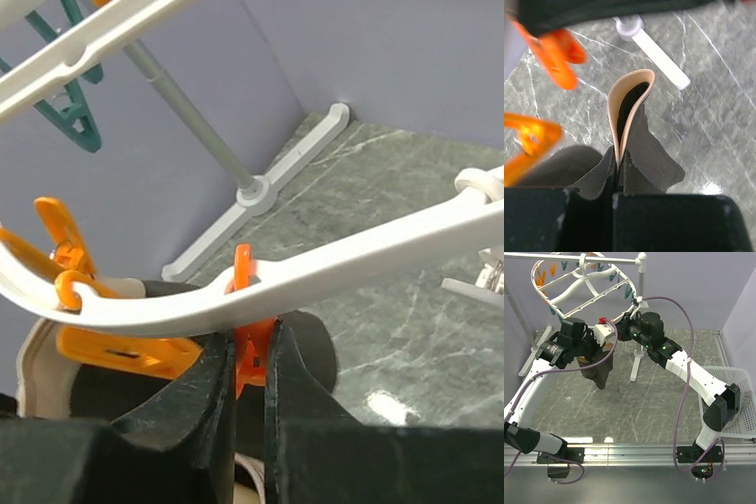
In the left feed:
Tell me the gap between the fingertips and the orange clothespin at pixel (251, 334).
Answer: 13 mm
